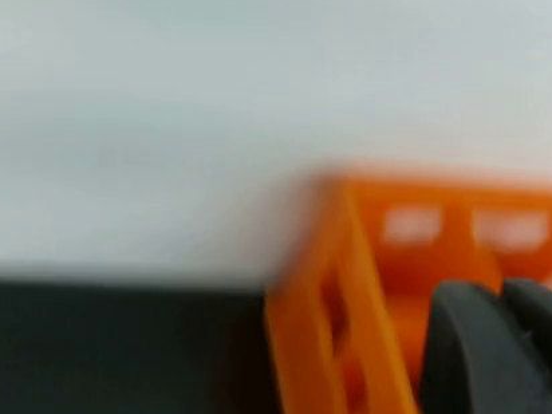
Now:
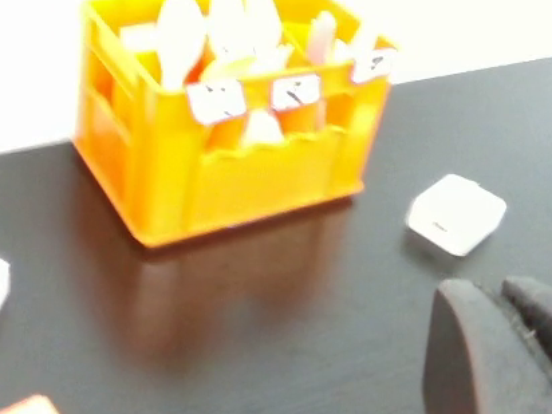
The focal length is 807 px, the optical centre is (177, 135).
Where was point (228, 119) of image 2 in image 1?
out of view
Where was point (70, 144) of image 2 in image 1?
[255, 298]
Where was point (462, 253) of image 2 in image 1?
out of view
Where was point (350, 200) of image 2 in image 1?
out of view
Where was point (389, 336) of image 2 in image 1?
out of view
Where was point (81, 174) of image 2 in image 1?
[262, 362]
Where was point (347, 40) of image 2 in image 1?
out of view
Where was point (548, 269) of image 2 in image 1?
out of view
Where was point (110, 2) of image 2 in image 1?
[384, 191]
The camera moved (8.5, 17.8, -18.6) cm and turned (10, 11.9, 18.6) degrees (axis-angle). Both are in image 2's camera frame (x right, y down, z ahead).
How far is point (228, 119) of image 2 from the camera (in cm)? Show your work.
Match in image 1: out of view, so can't triangulate
Depth by eye ≈ 54.3 cm
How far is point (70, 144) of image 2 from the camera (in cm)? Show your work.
Match in image 1: (255, 298)
Lens distortion: small
Without the rotation = (255, 298) rotated by (-10, -11.9, -18.6) degrees = (163, 440)
Disparity in y = 440 - 144 = 296 px
Pixels from centre = 440 - 135 = 305 px
Depth = (focal length · move down - pixels from centre · move ahead) / disparity = (807 · 17.8 - 305 · (-18.6)) / 296 = (14364.6 - (-5673)) / 296 = 20037.6 / 296 = 67.7 cm
